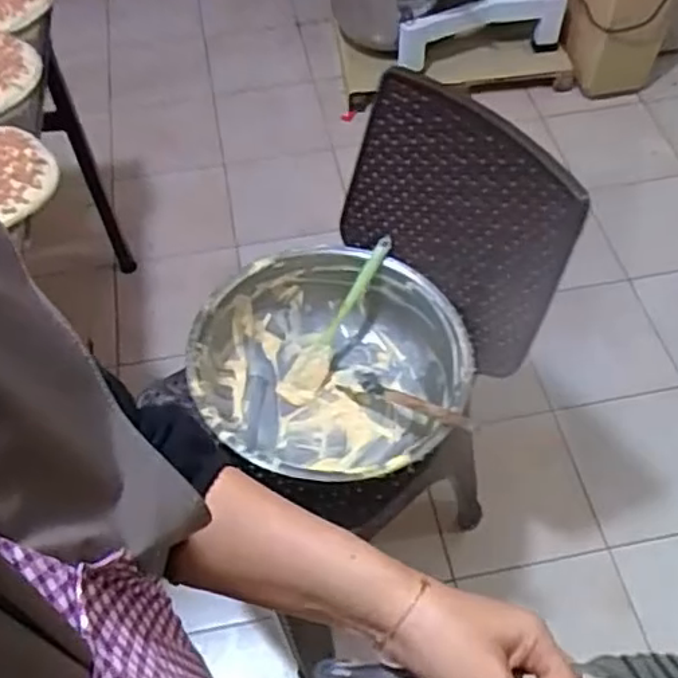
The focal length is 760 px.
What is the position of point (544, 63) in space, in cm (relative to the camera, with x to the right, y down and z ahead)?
(64.9, -87.0, 239.2)

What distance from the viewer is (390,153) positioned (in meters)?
1.09

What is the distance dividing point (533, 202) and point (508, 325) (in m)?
0.18

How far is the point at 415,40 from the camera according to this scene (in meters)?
2.35

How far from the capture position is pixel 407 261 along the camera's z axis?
3.820 ft

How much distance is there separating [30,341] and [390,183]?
90.0 centimetres

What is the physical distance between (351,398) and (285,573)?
75.2 centimetres

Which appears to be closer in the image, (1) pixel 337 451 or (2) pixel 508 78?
(1) pixel 337 451

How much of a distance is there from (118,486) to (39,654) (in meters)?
0.07

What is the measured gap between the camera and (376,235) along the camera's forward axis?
3.884 ft

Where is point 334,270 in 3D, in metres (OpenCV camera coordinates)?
(-0.007, -0.110, 1.215)

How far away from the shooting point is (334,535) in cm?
42.4

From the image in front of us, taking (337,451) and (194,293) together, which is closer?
(337,451)

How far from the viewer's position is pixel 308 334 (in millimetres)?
1241

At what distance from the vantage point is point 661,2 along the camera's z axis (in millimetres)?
1961

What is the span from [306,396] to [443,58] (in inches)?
67.20

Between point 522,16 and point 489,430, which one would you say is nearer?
point 489,430

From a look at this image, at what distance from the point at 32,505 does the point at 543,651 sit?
0.28 metres

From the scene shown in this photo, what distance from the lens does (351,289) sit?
1.20 meters

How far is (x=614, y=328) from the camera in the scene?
1.80 m

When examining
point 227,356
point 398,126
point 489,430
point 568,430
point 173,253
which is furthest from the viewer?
point 173,253

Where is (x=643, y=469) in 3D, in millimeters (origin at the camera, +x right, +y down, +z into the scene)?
(632, 270, 1584)

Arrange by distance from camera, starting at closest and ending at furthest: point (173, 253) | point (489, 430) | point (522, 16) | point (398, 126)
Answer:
point (398, 126) < point (489, 430) < point (173, 253) < point (522, 16)
